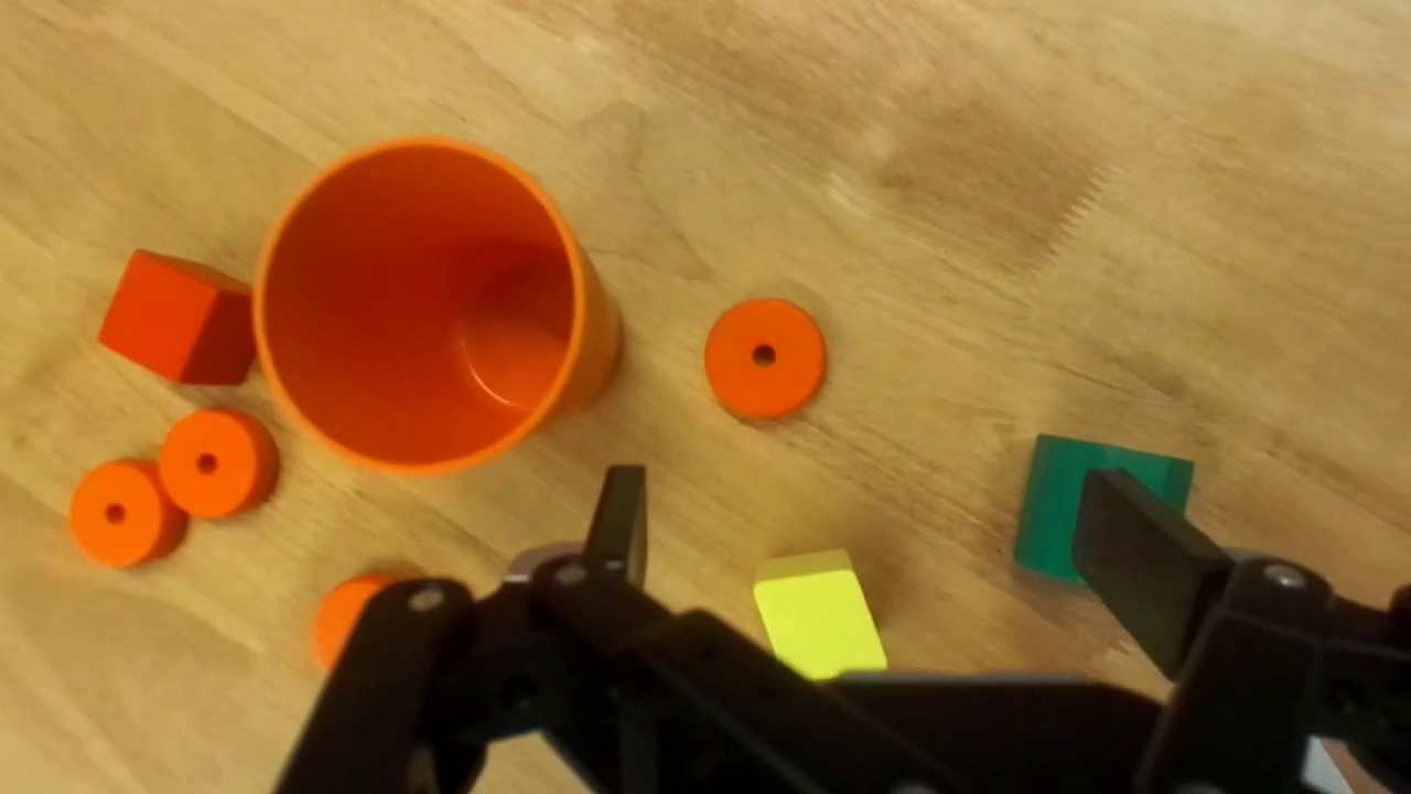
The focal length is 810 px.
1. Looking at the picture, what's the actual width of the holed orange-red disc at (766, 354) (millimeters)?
36 mm
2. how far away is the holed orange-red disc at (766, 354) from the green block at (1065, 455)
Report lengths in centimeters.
9.0 cm
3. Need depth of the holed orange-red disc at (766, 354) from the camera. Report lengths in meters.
0.250 m
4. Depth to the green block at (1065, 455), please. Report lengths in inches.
8.9 in
